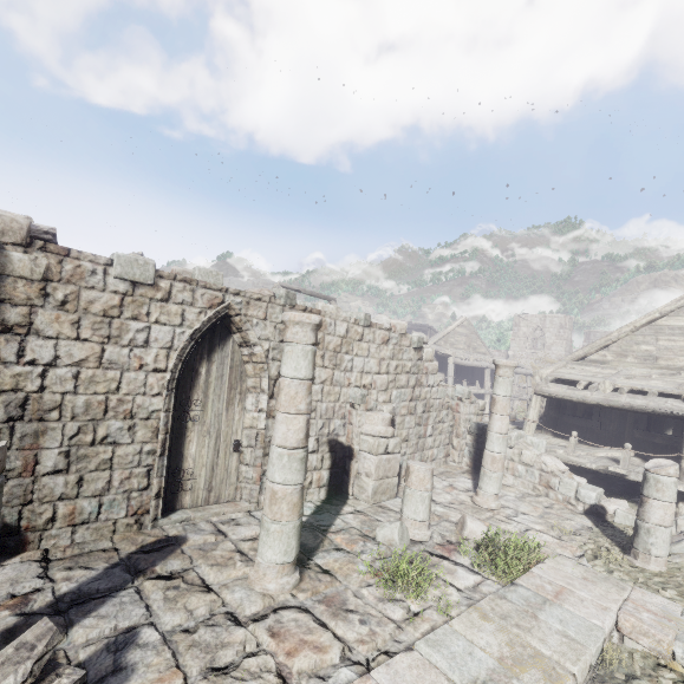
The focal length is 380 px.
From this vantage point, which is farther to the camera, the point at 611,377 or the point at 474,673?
the point at 611,377

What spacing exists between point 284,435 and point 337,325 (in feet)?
14.6

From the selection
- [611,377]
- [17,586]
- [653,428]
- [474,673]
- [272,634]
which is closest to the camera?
[474,673]

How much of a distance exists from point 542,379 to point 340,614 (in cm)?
1220

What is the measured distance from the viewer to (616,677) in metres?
4.81

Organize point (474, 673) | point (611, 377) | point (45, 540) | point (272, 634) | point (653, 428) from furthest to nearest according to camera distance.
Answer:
point (653, 428) → point (611, 377) → point (45, 540) → point (272, 634) → point (474, 673)

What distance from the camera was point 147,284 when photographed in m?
6.45

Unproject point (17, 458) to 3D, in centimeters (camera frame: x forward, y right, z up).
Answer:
(545, -470, -170)

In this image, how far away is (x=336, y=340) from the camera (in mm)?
9469

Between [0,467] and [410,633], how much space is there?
4.94 metres

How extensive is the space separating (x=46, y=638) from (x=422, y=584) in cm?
458

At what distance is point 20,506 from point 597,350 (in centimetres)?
1792

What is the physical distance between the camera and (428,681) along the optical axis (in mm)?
3706

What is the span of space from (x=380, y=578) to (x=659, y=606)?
4317 mm

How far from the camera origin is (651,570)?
7483 millimetres

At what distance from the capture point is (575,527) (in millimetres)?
9560

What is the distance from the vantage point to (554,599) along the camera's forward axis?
5606 mm

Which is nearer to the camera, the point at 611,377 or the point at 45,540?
the point at 45,540

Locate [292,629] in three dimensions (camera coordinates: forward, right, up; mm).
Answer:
(4599, -609, -3525)

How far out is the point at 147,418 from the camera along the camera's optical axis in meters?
6.56

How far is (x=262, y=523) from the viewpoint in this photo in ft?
17.9

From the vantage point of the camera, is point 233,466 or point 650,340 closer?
point 233,466

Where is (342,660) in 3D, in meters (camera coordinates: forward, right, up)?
(4.19, 0.00, -3.57)
